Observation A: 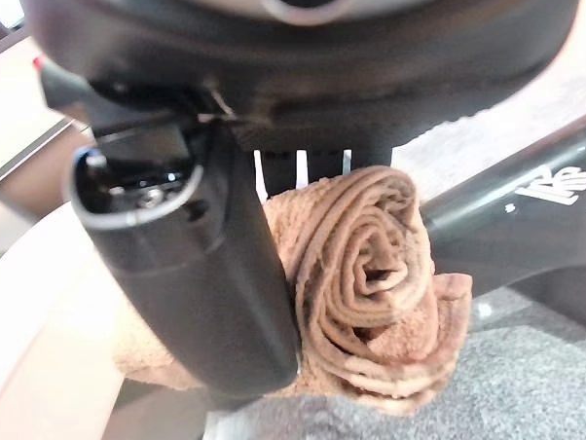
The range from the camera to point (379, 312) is 0.08 m.
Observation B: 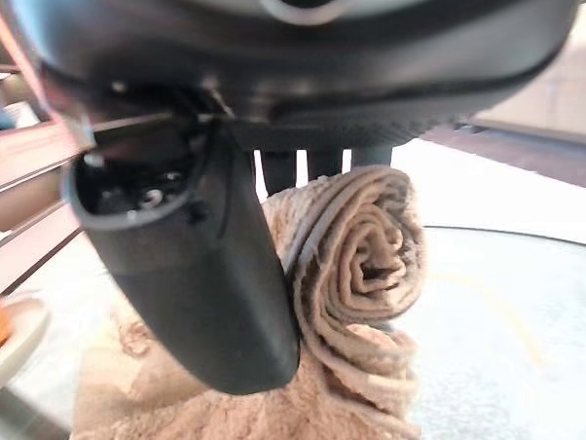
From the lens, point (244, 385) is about 0.08 m away.
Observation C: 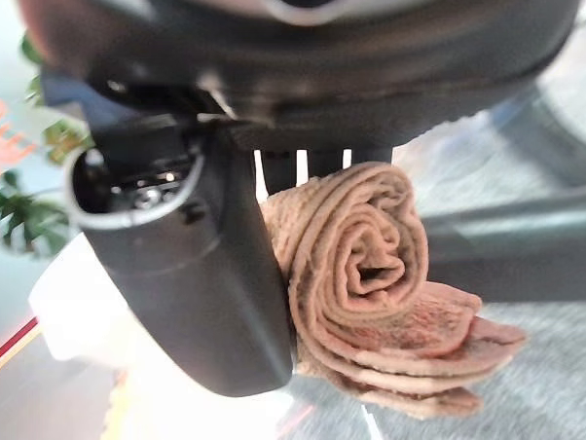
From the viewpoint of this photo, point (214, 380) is 0.08 m away.
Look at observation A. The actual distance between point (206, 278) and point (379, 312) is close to 0.04 m.
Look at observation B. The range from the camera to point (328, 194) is 0.08 m.
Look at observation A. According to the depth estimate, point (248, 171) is 0.07 m from the camera.
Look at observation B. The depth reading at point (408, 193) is 0.08 m.
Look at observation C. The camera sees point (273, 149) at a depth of 0.07 m.
